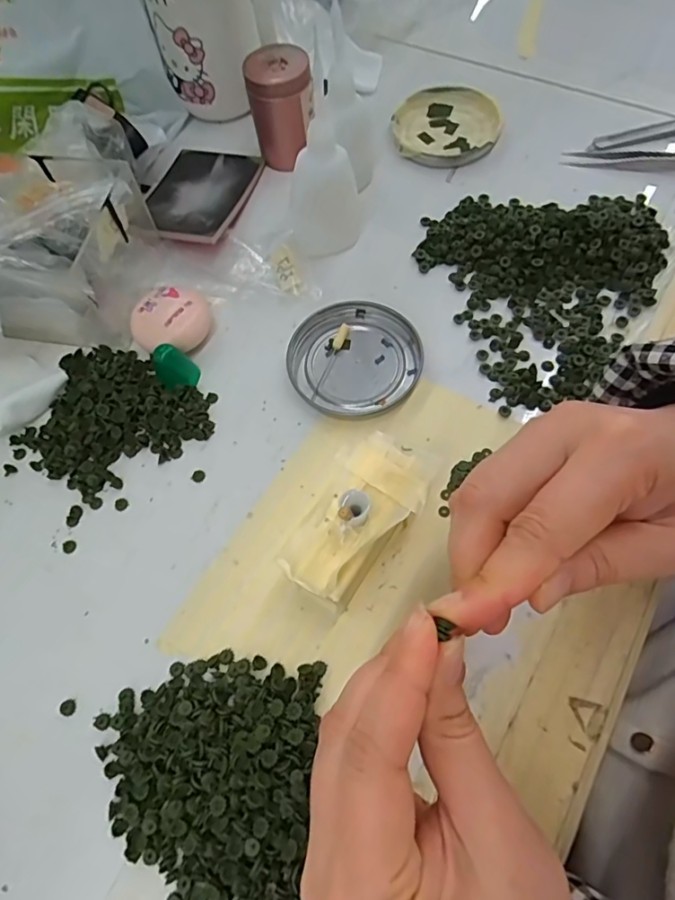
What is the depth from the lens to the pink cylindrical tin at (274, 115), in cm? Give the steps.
Edge pixels: (267, 44), (292, 170)
Physical size parallel to the image plane ≈ 9.1 cm
Size in pixels = √((292 - 267)² + (170 - 44)²) = 128 px
Focal length ≈ 530 px
Distance = focal length · physical size / size in pixels = 530 · 9.1 / 128 = 37.7 cm
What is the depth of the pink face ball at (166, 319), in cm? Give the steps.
Edge pixels: (129, 320), (213, 320)
Physical size parallel to the image plane ≈ 5.2 cm
Size in pixels = 213 - 129 = 84 px
Distance = focal length · physical size / size in pixels = 530 · 5.2 / 84 = 32.8 cm
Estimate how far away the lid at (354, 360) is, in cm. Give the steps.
Edge pixels: (285, 360), (424, 360)
Physical size parallel to the image plane ≈ 8.4 cm
Size in pixels = 424 - 285 = 139 px
Distance = focal length · physical size / size in pixels = 530 · 8.4 / 139 = 32.0 cm
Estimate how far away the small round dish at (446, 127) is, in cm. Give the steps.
Edge pixels: (390, 127), (502, 127)
Physical size parallel to the image plane ≈ 8.4 cm
Size in pixels = 502 - 390 = 112 px
Distance = focal length · physical size / size in pixels = 530 · 8.4 / 112 = 39.8 cm
